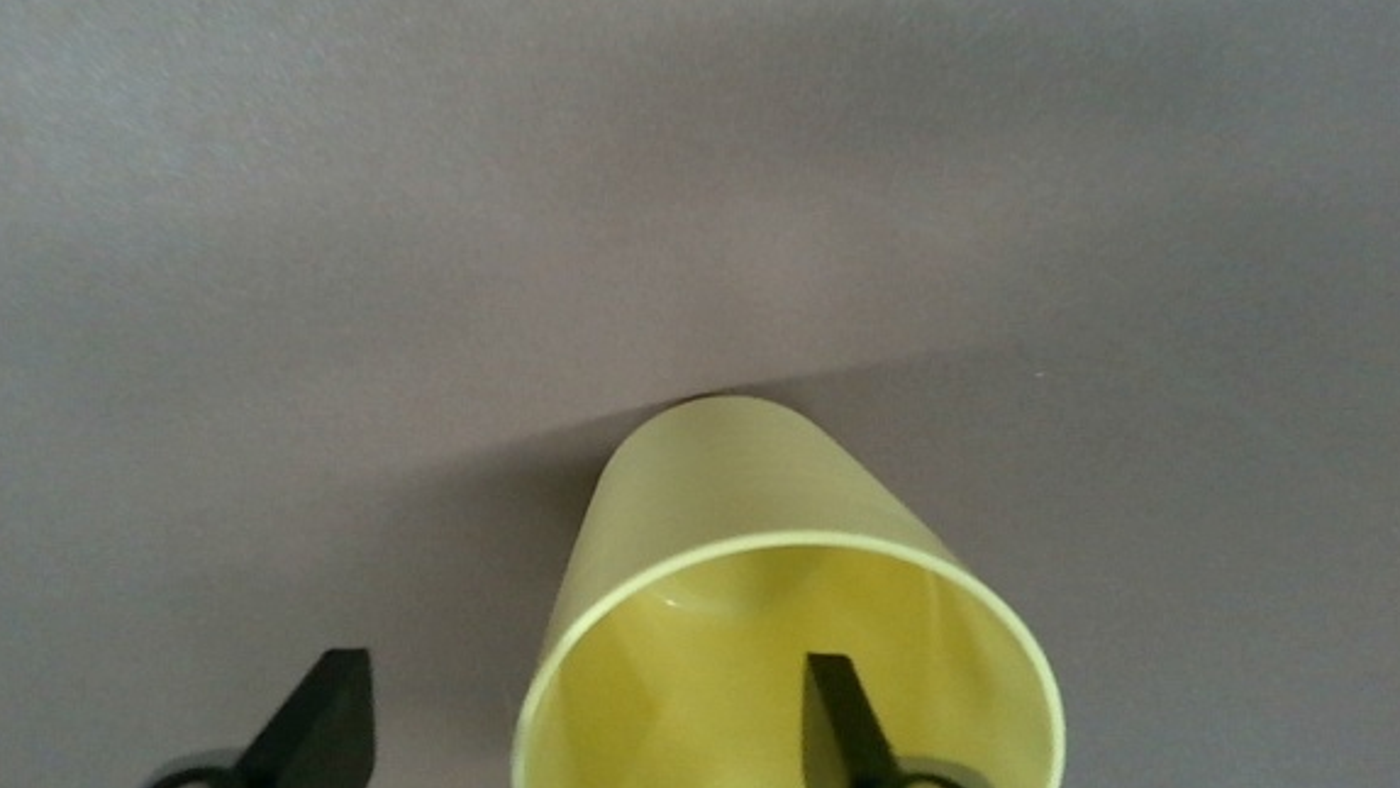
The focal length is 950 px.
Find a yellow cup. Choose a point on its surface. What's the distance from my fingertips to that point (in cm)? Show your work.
Where the fingertips would meet: at (585, 726), depth ≈ 16.4 cm
Yellow cup: at (742, 547), depth ≈ 11.8 cm
Forward = object depth − fingertip depth = 11.8 − 16.4 = -4.6 cm
Right of the fingertips ≈ 2.3 cm
Down from the fingertips ≈ -4.0 cm
Straight-line distance = √(forward² + right² + down²) = √((-4.6)² + 2.3² + (-4.0)²) = 6.5 cm
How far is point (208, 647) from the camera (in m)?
0.215
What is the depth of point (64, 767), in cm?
22.4
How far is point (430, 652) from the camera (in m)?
0.218
